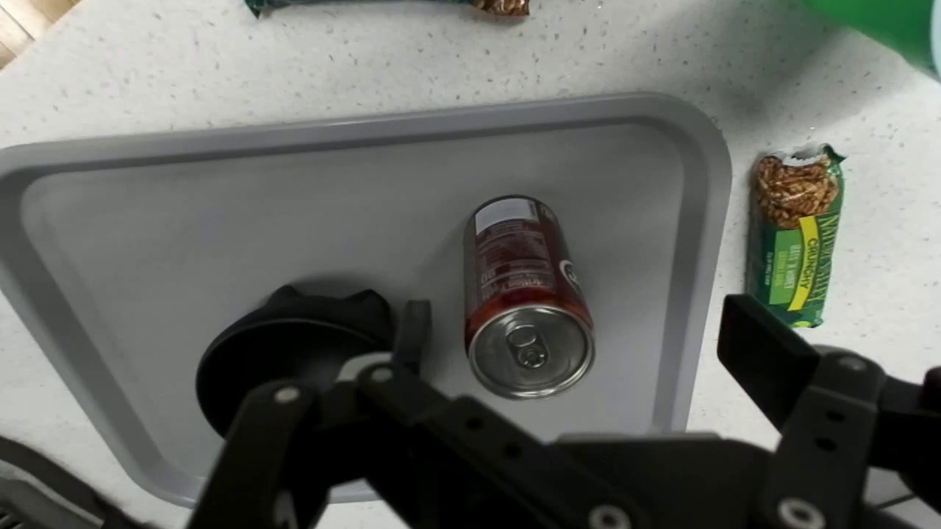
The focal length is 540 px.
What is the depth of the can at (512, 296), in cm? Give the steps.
Physical span ~ 5.3 cm
Endpoints: (464, 298), (583, 295)
Span in pixels = sqrt((583 - 464)**2 + (298 - 295)**2) = 119 px
Distance = focal length * physical span / span in pixels = 540 * 5.3 / 119 = 24.1 cm
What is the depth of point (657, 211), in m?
0.311
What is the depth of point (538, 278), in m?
0.231
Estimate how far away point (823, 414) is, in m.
0.091
